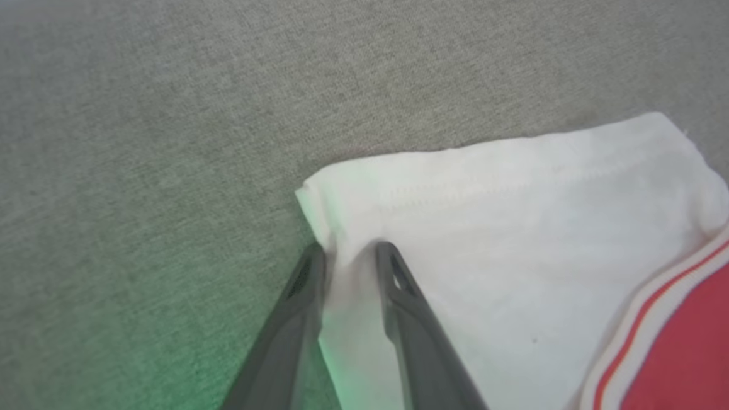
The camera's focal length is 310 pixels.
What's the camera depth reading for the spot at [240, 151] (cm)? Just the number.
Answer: 9
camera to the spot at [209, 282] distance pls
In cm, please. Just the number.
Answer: 8
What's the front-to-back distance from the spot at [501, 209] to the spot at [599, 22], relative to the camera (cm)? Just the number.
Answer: 3
